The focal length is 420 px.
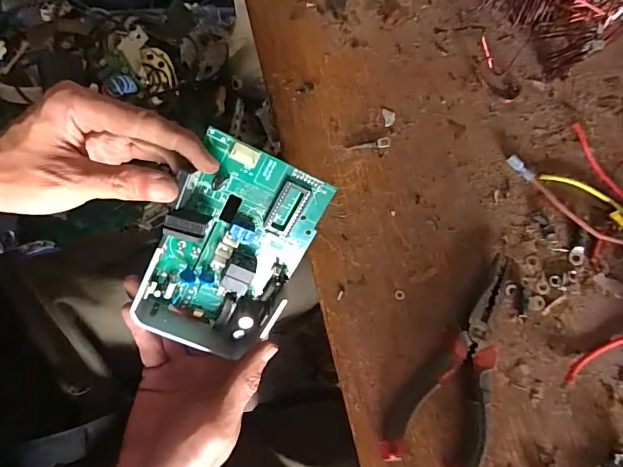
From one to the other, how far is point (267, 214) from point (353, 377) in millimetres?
126

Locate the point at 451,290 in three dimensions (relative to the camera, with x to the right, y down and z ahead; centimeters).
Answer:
(10.0, 4.1, 30.5)

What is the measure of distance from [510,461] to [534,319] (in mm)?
95

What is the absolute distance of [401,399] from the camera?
279 millimetres

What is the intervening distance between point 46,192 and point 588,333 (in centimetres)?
36.6

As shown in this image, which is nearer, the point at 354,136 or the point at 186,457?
the point at 186,457

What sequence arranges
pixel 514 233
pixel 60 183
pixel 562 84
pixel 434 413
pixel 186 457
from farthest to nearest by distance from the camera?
pixel 562 84
pixel 514 233
pixel 434 413
pixel 186 457
pixel 60 183

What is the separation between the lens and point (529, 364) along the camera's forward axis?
29.5 centimetres

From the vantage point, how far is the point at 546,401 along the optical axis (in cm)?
29.0

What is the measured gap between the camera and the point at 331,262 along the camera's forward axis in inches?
12.10

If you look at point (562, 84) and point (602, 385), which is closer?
point (602, 385)

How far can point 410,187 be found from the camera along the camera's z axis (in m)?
0.33

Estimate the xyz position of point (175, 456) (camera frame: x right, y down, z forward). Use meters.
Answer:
(-0.085, 0.139, 0.255)

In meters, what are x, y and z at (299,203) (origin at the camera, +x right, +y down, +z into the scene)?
(-0.008, -0.019, 0.266)

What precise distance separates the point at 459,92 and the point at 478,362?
21.3 centimetres

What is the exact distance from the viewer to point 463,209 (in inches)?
12.70

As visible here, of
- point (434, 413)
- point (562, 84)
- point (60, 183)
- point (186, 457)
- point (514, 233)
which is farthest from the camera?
point (562, 84)

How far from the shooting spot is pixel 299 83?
13.61 inches

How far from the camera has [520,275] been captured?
1.019ft

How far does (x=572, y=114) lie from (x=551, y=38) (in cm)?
6.4

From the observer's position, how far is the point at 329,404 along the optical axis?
1.514 ft

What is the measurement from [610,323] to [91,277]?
430 millimetres

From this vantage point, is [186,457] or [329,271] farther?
[329,271]
